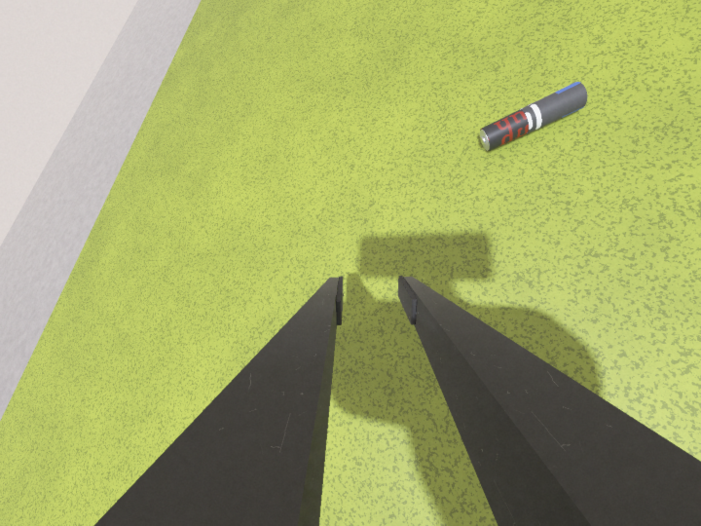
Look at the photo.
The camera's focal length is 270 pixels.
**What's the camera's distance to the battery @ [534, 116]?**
147 millimeters

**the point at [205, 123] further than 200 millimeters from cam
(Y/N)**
Y

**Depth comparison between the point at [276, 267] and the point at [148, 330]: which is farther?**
the point at [148, 330]

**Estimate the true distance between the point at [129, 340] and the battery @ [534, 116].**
354 millimeters

